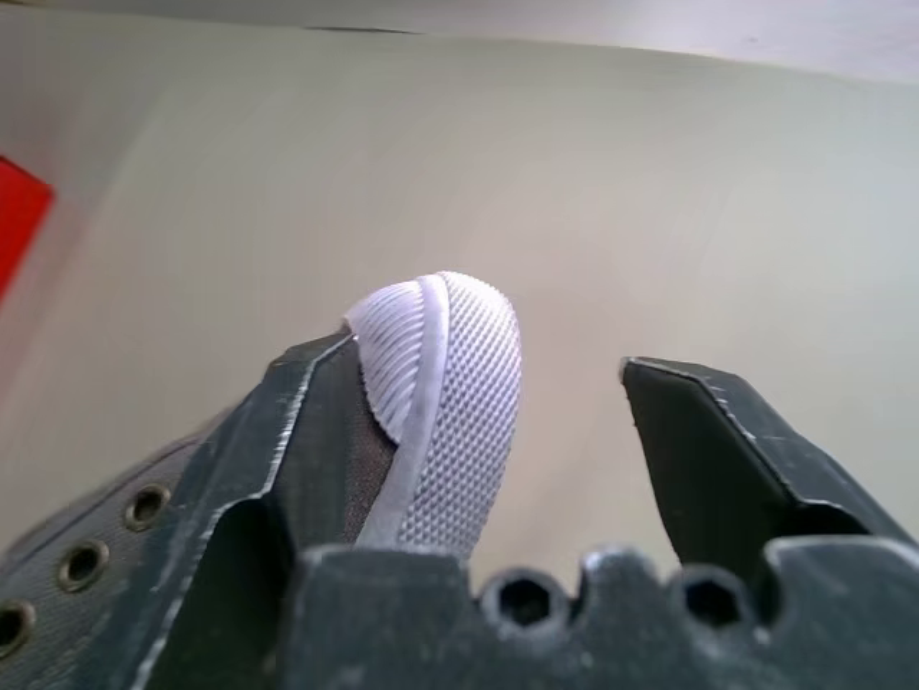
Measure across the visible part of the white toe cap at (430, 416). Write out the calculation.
True span ≈ 2.6 cm
Edges: (375, 419), (516, 413)
Span in the image = √((516 - 375)² + (419 - 413)²) = 141 px
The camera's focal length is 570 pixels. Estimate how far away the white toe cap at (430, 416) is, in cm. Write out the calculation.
Distance = focal length · true span / span in the image = 570 · 2.6 / 141 = 10.5 cm
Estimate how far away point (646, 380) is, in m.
0.10
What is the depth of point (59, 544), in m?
0.07
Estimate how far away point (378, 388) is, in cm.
10.2
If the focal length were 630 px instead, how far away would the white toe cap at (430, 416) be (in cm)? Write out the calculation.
Distance = focal length · true span / span in the image = 630 · 2.6 / 141 = 11.6 cm
